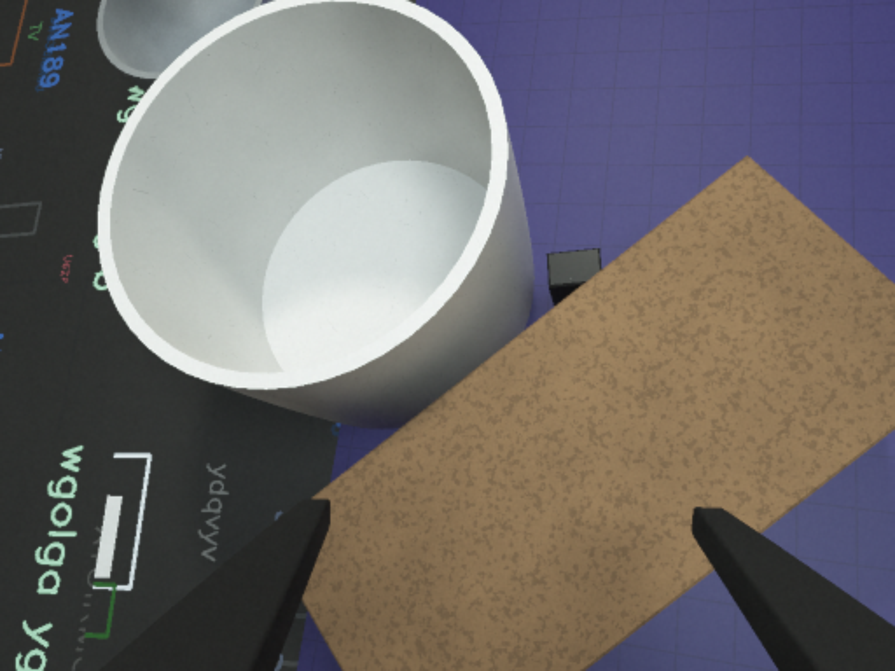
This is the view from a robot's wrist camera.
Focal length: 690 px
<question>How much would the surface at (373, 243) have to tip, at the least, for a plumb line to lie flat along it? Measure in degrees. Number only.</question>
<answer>90</answer>
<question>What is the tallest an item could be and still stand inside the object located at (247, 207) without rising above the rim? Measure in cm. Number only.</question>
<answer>9.9</answer>
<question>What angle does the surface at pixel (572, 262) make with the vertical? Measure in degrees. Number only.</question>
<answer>90</answer>
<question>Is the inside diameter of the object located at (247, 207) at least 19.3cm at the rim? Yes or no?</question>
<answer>no</answer>
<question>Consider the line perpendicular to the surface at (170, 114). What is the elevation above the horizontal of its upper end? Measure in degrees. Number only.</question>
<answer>1</answer>
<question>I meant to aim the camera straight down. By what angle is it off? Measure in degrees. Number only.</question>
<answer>21</answer>
